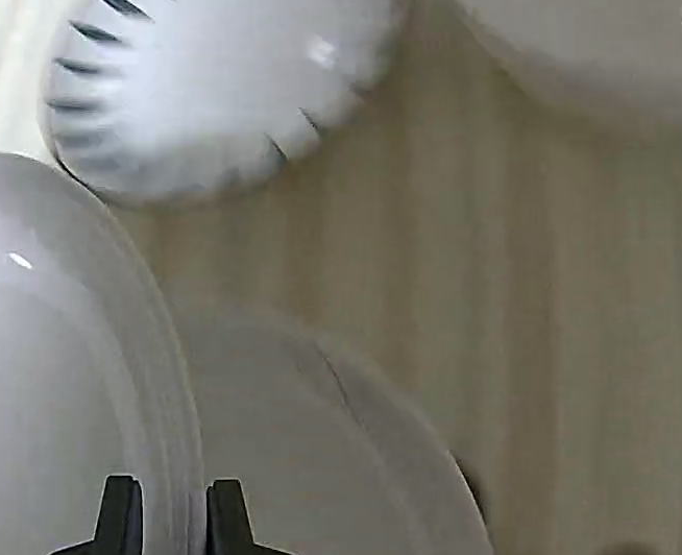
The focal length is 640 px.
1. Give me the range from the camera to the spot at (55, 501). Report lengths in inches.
5in.
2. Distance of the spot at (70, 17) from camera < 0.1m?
No.
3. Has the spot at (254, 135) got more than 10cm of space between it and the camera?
Yes.
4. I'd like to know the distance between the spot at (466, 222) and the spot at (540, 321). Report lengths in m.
0.04m.
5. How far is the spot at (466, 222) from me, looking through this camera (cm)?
20cm.
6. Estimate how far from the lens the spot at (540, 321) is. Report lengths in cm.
18cm.
